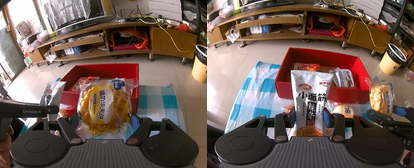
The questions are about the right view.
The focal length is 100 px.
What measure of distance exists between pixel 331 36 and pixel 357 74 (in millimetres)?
574

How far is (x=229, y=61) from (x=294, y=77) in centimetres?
101.6

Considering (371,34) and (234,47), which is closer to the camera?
(371,34)

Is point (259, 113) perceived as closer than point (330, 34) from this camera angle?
Yes

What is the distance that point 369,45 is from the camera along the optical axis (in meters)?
0.719

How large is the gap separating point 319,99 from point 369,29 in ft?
2.701

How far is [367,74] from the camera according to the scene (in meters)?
0.284

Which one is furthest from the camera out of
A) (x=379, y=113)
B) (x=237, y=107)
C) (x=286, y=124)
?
(x=237, y=107)

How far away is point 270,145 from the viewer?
0.051 meters

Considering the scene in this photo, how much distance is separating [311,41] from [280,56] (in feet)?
1.196

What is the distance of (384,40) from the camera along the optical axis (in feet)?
2.044

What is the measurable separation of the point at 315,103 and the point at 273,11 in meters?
0.791

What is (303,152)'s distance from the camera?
0.158ft

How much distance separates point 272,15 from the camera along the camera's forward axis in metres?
0.591

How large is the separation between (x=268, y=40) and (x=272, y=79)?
0.831 meters

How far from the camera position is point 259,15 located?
58.7 centimetres

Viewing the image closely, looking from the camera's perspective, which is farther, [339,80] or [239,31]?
[239,31]

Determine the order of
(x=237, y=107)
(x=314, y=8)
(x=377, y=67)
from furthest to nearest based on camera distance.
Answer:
(x=377, y=67)
(x=314, y=8)
(x=237, y=107)

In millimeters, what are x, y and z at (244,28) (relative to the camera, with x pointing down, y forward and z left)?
(-625, 706, 702)

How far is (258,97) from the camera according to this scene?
0.888 ft

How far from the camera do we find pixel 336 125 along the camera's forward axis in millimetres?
77

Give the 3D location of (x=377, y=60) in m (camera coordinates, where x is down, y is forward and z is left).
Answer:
(-0.317, 0.896, -0.787)

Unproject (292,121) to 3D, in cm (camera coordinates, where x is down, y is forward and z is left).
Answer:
(4.0, 10.7, 2.1)
